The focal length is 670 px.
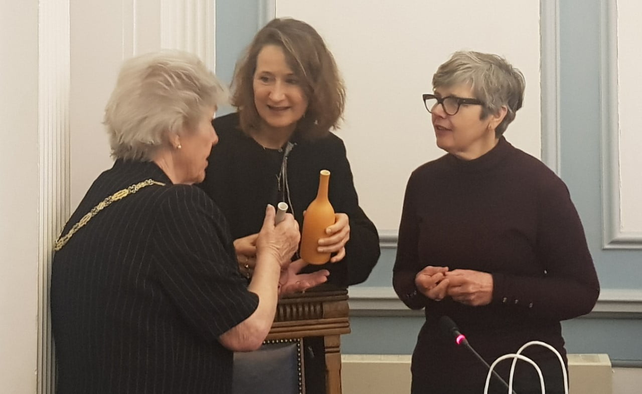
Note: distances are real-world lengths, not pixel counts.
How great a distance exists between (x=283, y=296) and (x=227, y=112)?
17.9 inches

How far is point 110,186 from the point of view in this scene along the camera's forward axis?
111 centimetres

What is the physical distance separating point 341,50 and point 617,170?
0.78 meters

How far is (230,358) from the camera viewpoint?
3.84 ft

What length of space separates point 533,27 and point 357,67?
468mm

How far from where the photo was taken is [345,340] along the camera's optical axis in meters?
1.79

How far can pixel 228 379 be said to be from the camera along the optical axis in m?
1.18

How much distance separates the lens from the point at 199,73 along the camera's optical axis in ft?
3.87

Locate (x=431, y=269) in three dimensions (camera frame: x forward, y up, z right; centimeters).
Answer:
(155, -17, 26)

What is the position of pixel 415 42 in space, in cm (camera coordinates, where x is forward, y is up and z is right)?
(177, 41, 25)

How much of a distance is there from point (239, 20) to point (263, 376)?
3.16ft

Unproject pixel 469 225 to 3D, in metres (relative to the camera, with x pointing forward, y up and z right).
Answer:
(1.52, -0.06, 0.34)

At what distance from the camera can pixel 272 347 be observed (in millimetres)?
1574

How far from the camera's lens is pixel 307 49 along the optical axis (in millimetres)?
1611

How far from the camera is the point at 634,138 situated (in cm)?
172

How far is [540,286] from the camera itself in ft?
4.83

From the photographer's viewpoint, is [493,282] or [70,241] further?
[493,282]

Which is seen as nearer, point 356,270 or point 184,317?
point 184,317

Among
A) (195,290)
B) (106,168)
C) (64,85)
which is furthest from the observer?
(106,168)

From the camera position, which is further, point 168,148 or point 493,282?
point 493,282

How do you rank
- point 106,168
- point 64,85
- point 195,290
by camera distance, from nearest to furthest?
point 195,290, point 64,85, point 106,168

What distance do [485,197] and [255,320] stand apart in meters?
0.67

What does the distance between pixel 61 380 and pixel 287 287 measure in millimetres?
544
